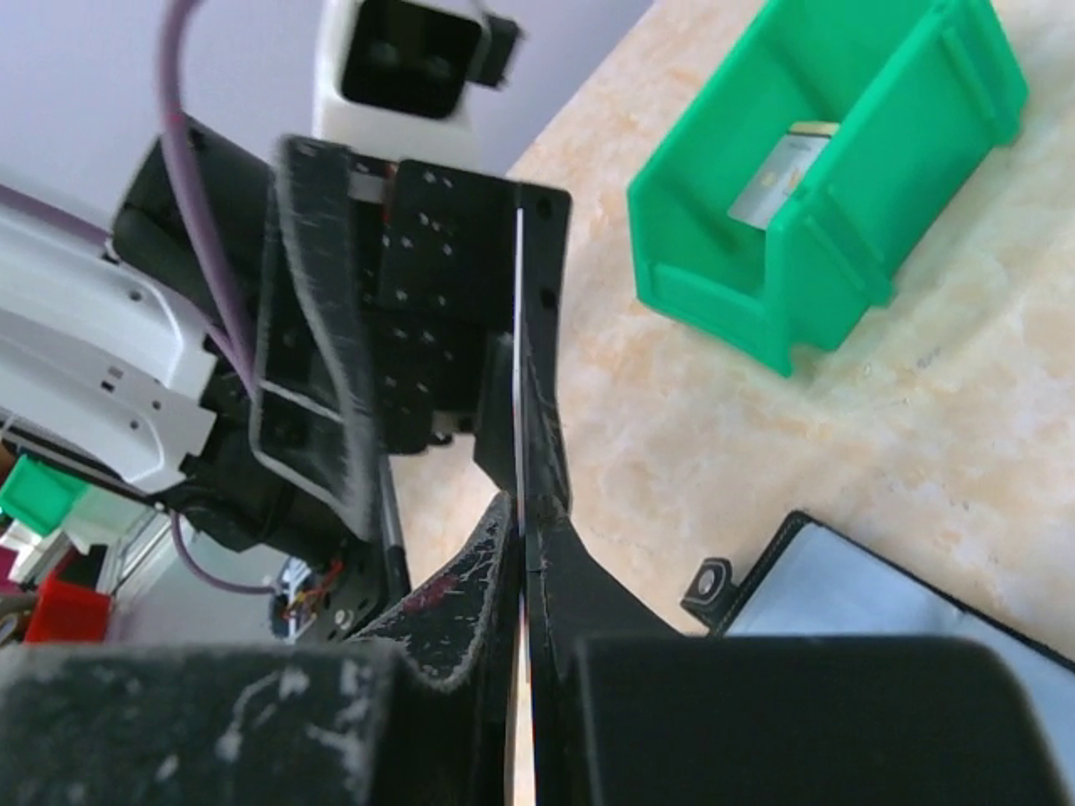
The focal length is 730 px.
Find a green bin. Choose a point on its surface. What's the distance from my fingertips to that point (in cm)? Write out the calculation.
Where the fingertips would meet: at (530, 508), depth ≈ 14.9 cm
Green bin: at (897, 68), depth ≈ 27.8 cm
Ahead = object depth − fingertip depth = 27.8 − 14.9 = 12.9 cm
Right of the fingertips ≈ 13.9 cm
Down from the fingertips ≈ -15.2 cm
Straight-line distance = √(ahead² + right² + down²) = √(12.9² + 13.9² + (-15.2)²) = 24.3 cm
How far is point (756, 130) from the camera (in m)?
0.39
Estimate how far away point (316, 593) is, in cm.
54.4
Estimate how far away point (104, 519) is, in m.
1.04
